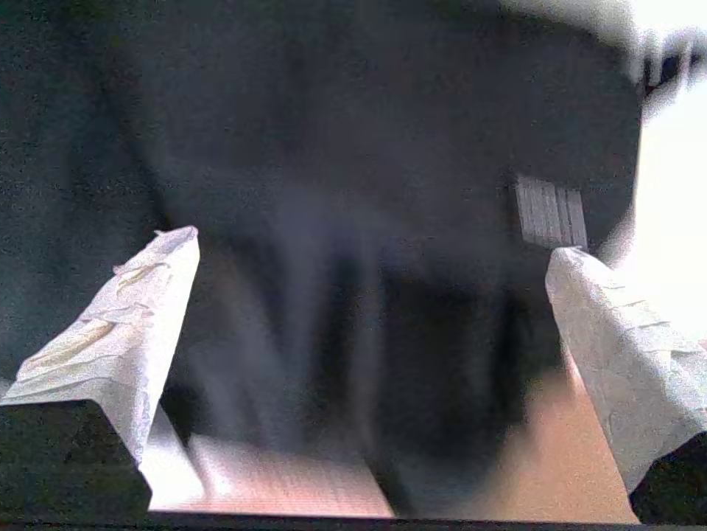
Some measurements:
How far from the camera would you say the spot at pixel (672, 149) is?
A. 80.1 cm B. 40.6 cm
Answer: B.
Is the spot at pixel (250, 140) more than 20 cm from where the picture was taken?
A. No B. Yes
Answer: B.
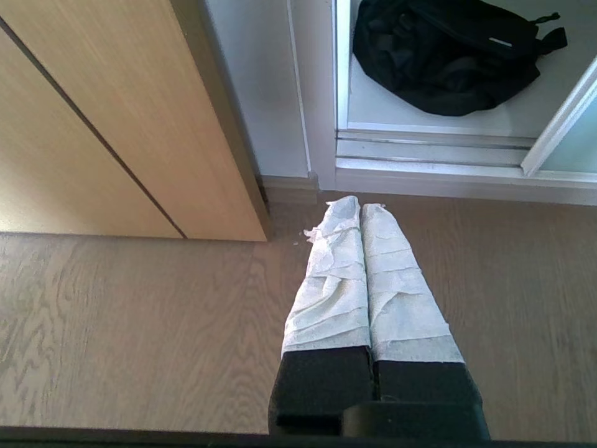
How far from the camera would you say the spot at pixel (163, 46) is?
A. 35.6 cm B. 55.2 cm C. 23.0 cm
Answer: A.
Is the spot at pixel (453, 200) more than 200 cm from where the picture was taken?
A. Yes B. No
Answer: B.
